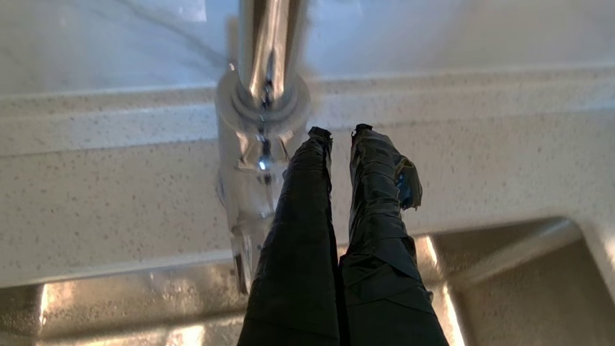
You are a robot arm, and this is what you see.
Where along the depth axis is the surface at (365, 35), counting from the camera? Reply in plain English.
It's 25.8 centimeters away.
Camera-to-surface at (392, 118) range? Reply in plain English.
The surface at (392, 118) sits about 31.3 centimeters away.
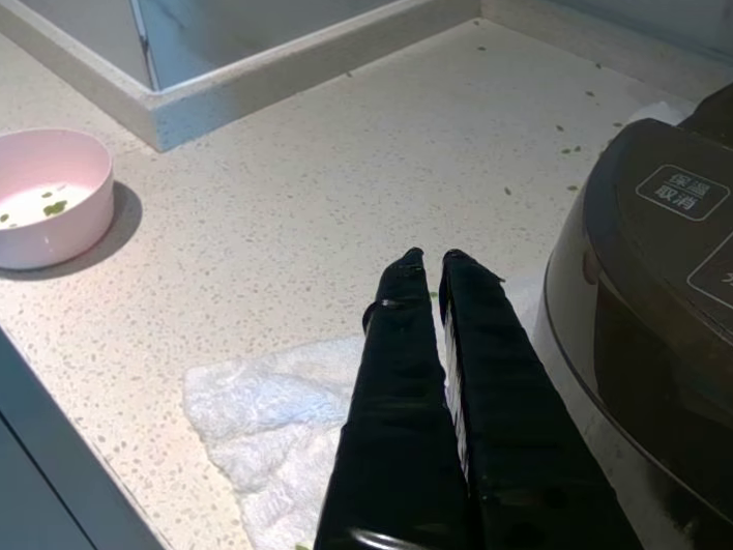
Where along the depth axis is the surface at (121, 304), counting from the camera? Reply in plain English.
It's 42.9 centimeters away.
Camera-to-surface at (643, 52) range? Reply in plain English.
The surface at (643, 52) sits about 63.4 centimeters away.
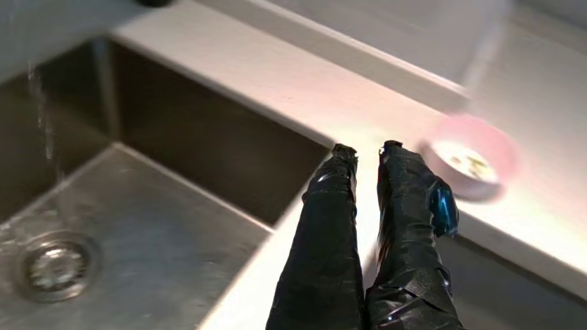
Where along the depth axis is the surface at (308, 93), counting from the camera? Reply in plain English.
It's 64.7 centimeters away.
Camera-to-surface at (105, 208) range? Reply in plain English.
The surface at (105, 208) sits about 69.6 centimeters away.
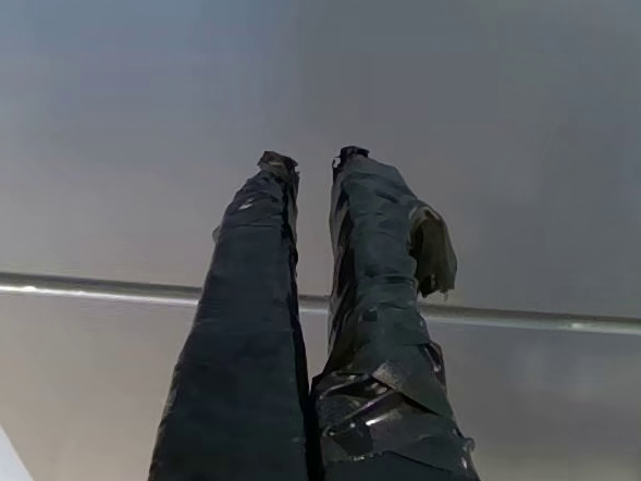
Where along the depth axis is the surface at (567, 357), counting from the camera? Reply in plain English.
It's 47.8 centimeters away.
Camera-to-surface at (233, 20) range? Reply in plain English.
The surface at (233, 20) sits about 30.5 centimeters away.
